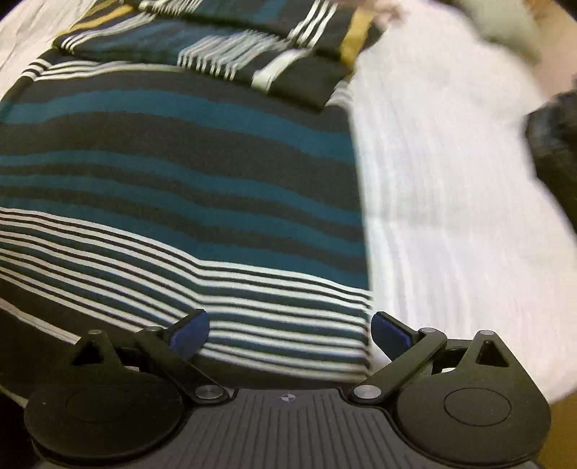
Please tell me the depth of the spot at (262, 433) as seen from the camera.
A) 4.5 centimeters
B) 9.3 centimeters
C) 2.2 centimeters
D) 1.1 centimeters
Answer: A
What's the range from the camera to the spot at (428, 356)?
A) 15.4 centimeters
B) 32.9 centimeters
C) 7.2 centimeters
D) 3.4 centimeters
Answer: C
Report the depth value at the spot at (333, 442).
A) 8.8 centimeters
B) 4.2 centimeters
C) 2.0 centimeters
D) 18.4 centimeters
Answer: B
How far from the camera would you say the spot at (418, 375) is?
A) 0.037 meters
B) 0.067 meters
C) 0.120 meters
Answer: B
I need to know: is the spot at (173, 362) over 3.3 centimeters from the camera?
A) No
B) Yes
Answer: B
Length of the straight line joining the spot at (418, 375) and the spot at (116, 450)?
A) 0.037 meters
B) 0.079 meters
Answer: B
